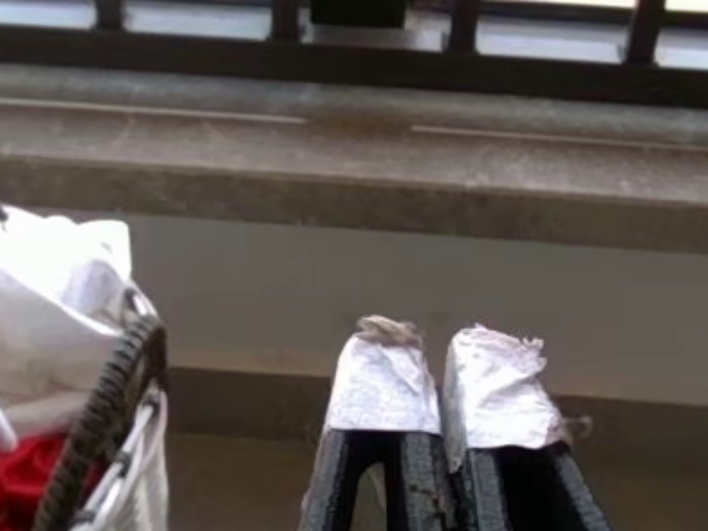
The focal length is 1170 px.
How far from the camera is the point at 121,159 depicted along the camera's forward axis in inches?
34.31

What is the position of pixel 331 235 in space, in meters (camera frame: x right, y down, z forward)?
(-0.018, -0.020, 0.902)

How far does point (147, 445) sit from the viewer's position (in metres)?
0.56

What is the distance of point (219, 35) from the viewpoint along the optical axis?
89.8 centimetres

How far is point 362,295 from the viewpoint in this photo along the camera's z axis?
94.1cm

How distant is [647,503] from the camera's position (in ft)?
3.24

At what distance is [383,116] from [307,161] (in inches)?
3.05

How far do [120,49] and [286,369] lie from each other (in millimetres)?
288

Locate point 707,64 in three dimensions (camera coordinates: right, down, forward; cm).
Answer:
(25.4, -14.3, 88.1)

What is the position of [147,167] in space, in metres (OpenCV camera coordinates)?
(-0.150, -0.069, 0.869)

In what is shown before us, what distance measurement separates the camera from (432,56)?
893 millimetres

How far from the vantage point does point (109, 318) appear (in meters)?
0.63

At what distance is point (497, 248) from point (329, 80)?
179mm

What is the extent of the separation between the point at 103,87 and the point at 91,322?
364 millimetres

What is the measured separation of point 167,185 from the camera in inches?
34.50

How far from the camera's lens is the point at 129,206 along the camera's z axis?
888 mm
